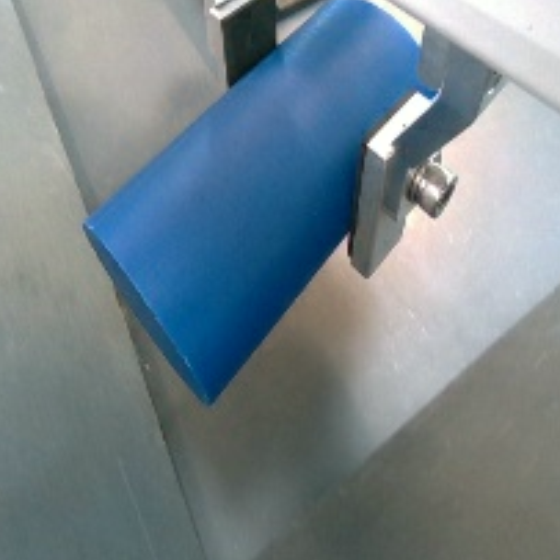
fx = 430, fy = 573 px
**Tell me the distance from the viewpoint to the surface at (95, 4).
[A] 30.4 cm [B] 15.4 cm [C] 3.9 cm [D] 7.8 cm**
A

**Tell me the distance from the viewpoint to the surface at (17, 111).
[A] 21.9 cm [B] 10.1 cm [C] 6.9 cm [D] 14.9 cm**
A

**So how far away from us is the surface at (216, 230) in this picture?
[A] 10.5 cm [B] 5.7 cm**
A

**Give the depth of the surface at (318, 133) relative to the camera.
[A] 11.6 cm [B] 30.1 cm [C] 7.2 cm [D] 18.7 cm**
A

